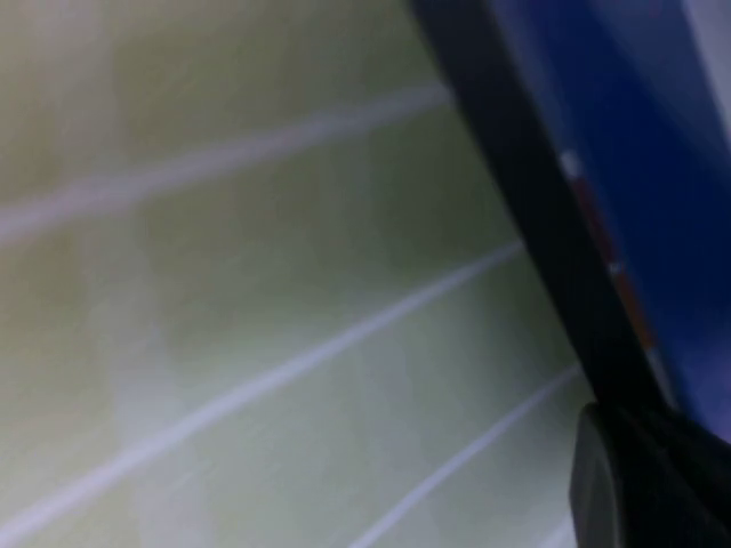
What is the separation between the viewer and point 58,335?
0.452ft

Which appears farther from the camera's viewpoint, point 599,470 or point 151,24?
point 151,24

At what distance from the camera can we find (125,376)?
0.146m

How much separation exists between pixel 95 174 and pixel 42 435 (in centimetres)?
5.3

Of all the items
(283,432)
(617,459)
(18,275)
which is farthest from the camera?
(283,432)

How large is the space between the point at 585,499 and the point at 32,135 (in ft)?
0.395

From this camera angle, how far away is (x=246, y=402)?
164mm

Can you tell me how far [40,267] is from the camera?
136 mm

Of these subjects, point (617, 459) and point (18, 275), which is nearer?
point (617, 459)

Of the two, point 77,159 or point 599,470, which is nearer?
point 599,470

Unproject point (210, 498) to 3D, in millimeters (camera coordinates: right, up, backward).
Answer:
(-34, -49, -157)

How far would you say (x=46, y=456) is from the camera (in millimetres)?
136

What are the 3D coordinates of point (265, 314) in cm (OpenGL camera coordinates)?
(-2.3, -0.8, -16.8)

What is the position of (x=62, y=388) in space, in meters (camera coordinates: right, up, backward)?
(-0.059, -0.021, -0.138)

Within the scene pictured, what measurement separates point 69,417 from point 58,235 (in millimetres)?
36

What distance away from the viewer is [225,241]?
162 mm

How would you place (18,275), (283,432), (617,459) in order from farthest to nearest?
(283,432) → (18,275) → (617,459)

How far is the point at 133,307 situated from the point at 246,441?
42 mm

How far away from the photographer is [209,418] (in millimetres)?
158

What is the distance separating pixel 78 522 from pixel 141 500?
0.042ft

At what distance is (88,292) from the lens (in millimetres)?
142

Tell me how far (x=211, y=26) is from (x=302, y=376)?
0.086m

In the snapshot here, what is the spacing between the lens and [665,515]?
0.257ft
